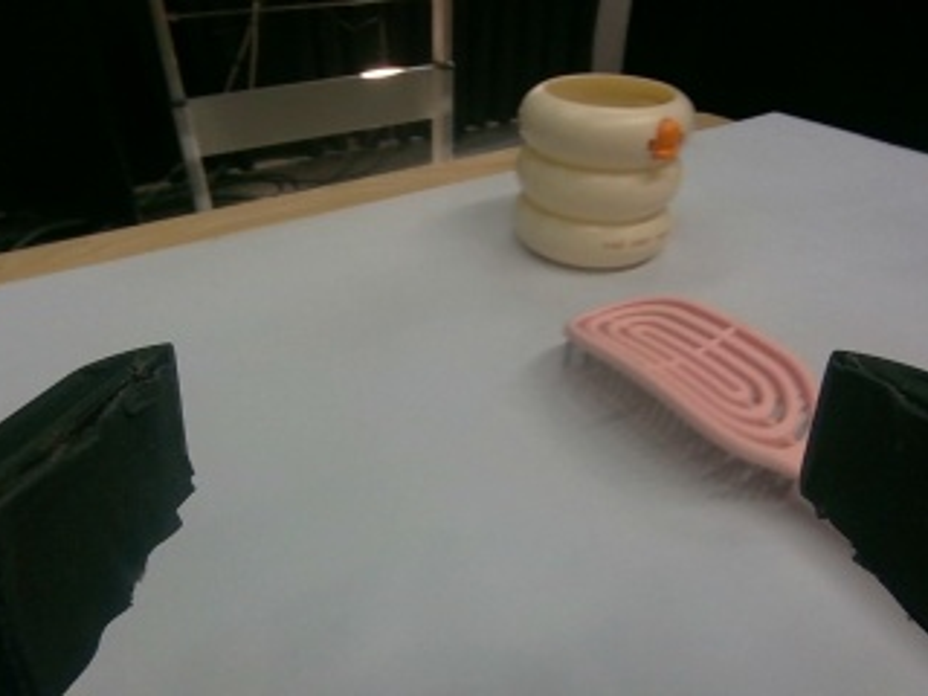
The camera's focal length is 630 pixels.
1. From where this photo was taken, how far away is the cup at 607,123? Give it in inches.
13.5
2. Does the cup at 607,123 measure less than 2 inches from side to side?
No
